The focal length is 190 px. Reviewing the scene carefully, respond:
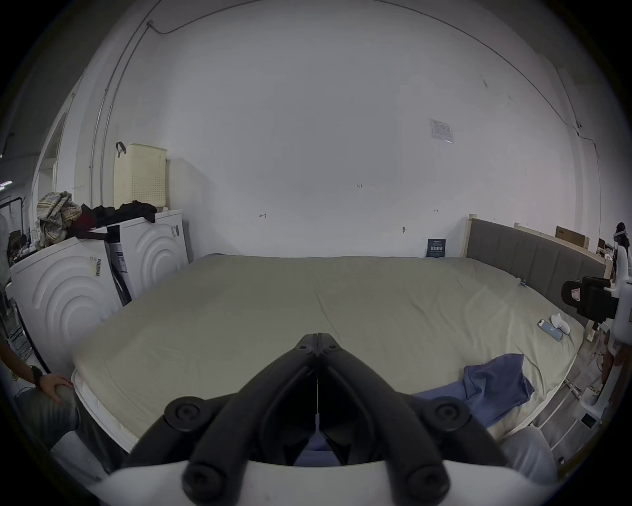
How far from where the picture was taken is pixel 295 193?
1.19 metres

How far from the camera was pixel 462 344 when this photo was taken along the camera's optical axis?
397 millimetres

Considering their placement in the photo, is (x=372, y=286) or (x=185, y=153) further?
(x=185, y=153)

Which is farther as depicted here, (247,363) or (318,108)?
(318,108)

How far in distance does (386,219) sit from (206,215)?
1303 mm

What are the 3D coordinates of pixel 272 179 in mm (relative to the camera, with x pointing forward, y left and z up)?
(1158, 293, 493)

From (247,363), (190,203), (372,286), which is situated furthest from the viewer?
(190,203)

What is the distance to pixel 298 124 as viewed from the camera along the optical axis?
1.05m

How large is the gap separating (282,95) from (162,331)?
58.20 inches

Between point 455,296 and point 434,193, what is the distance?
2.818ft

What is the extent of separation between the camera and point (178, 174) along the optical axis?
1128mm

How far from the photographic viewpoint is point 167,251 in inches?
37.32

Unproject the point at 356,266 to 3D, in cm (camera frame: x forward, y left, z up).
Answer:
(103.1, -22.8, -7.2)

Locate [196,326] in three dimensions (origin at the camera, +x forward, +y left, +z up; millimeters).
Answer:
(489, 383, -232)

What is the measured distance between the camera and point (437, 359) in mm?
370

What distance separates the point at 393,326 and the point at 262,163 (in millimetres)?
1190

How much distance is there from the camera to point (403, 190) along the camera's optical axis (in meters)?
1.17

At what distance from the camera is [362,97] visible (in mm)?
981

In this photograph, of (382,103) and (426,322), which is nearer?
(426,322)

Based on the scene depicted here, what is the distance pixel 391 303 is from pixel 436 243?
0.94 m

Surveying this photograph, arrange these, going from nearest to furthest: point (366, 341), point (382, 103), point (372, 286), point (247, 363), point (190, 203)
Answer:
point (247, 363), point (366, 341), point (372, 286), point (382, 103), point (190, 203)

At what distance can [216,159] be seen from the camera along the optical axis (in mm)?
1112

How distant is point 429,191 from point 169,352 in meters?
1.63
